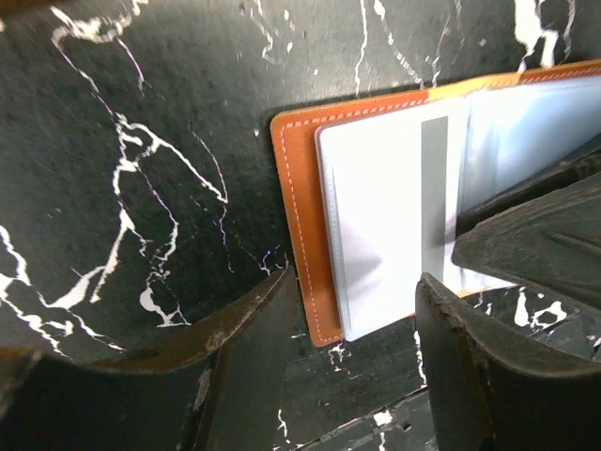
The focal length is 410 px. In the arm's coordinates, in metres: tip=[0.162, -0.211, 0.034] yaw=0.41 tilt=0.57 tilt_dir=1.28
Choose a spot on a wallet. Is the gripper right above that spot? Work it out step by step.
Wallet: at (394, 160)
Going straight down, the gripper lands at: (341, 262)
Offset right in the picture ~ 0.021 m
Offset up in the picture ~ 0.039 m
Picture right, in the arm's axes = (cos(yaw), sin(yaw)) = (cos(0.41), sin(0.41)) = (0.917, 0.399)
Picture up, in the arm's axes = (-sin(yaw), cos(yaw)) = (-0.399, 0.917)
Move = offset right * picture right + offset up * picture up = 0.021 * (0.917, 0.399) + 0.039 * (-0.399, 0.917) = (0.004, 0.044) m
New position = tip + move = (0.162, -0.211) + (0.004, 0.044) = (0.166, -0.167) m
Distance to move = sqrt(0.004**2 + 0.044**2) = 0.044 m
Lined up (within 0.02 m)? 0.044 >= 0.02, so no
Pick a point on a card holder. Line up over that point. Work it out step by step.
Card holder: at (295, 124)
Going straight down, the gripper lands at: (341, 262)
Offset right in the picture ~ -0.014 m
Offset up in the picture ~ 0.054 m
Picture right, in the arm's axes = (cos(yaw), sin(yaw)) = (cos(0.41), sin(0.41)) = (0.917, 0.399)
Picture up, in the arm's axes = (-sin(yaw), cos(yaw)) = (-0.399, 0.917)
Move = offset right * picture right + offset up * picture up = -0.014 * (0.917, 0.399) + 0.054 * (-0.399, 0.917) = (-0.034, 0.044) m
New position = tip + move = (0.162, -0.211) + (-0.034, 0.044) = (0.128, -0.167) m
Distance to move = sqrt((-0.034)**2 + 0.044**2) = 0.056 m
Lined up already (within 0.02 m)? 0.056 >= 0.02, so no
